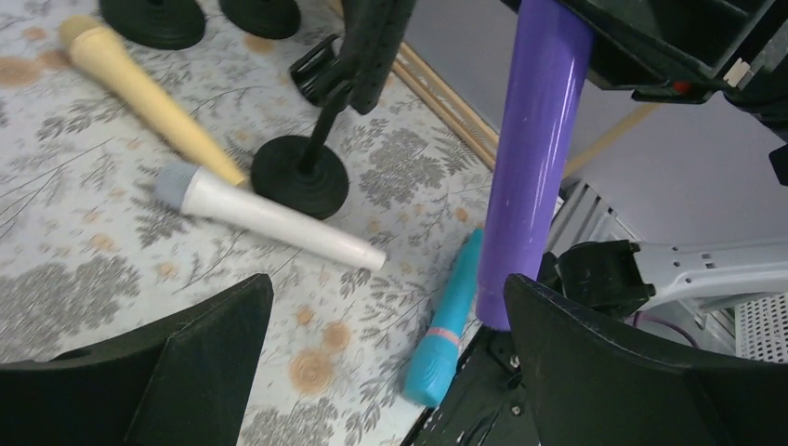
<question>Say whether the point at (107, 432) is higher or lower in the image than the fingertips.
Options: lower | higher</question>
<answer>lower</answer>
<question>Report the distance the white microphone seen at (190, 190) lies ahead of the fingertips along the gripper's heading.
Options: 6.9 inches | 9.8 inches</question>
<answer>6.9 inches</answer>
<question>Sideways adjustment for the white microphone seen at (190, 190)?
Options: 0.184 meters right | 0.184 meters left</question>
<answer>0.184 meters left</answer>
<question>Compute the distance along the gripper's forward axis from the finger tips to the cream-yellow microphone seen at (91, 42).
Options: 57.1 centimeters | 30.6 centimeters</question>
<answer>30.6 centimeters</answer>
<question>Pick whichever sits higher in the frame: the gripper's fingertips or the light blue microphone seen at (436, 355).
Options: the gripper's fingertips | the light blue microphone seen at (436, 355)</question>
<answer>the gripper's fingertips</answer>
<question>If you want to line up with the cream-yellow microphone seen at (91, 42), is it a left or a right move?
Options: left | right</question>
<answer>left</answer>
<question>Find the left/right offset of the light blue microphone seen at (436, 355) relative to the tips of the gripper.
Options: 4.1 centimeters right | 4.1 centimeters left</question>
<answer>4.1 centimeters right</answer>
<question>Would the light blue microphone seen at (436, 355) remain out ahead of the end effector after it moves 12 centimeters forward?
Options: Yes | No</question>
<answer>No</answer>
